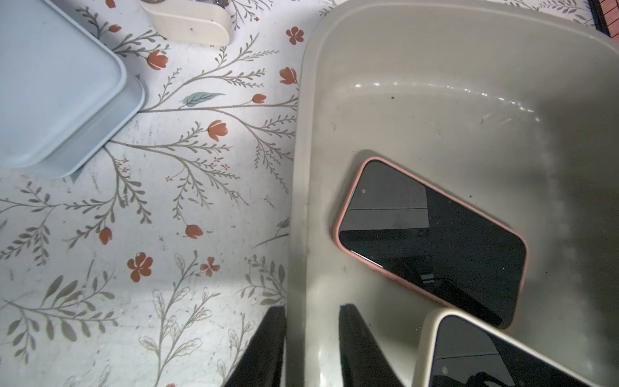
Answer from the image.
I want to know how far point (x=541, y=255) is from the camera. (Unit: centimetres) 17.0 cm
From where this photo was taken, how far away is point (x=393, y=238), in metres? 0.155 m
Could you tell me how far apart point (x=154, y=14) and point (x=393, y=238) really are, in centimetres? 23.2 cm
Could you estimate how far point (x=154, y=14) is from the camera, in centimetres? 16.0 cm
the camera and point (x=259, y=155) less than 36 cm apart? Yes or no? yes
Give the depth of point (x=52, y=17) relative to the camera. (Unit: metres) 0.141 m
